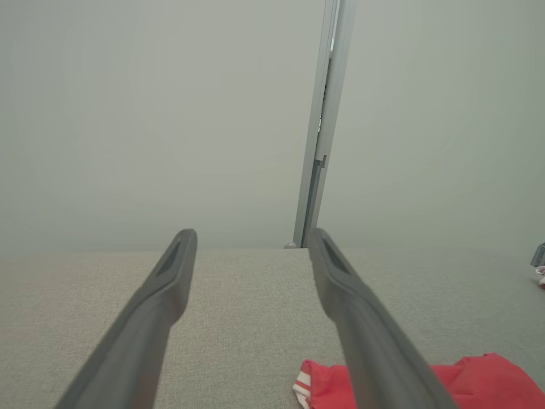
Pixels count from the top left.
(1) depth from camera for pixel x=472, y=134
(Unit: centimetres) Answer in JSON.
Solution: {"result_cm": 83.7}
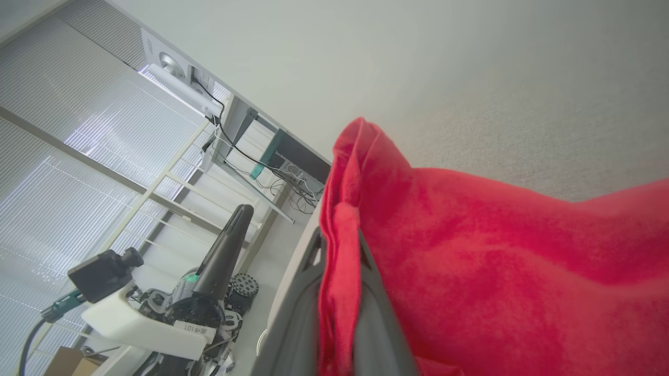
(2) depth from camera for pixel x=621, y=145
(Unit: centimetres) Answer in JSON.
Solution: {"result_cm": 15.8}
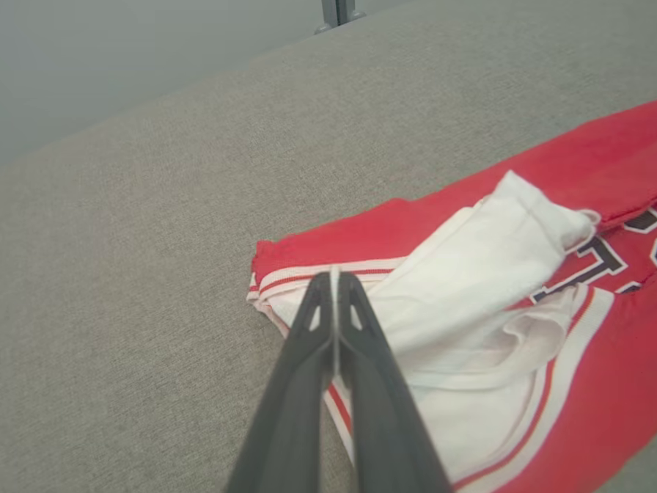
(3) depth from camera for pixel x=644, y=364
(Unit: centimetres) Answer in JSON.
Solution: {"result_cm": 16.0}
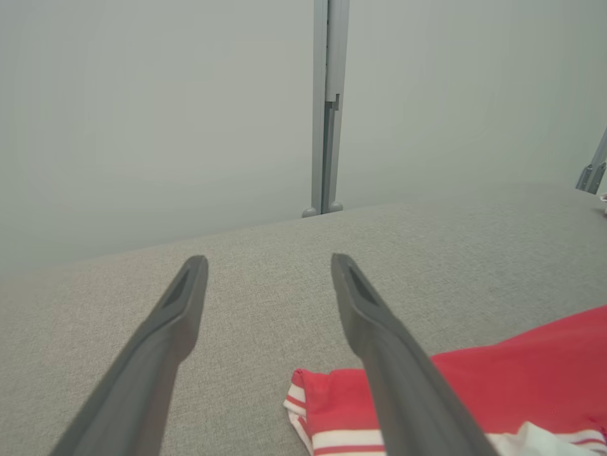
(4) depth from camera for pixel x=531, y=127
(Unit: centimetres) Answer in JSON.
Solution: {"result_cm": 93.1}
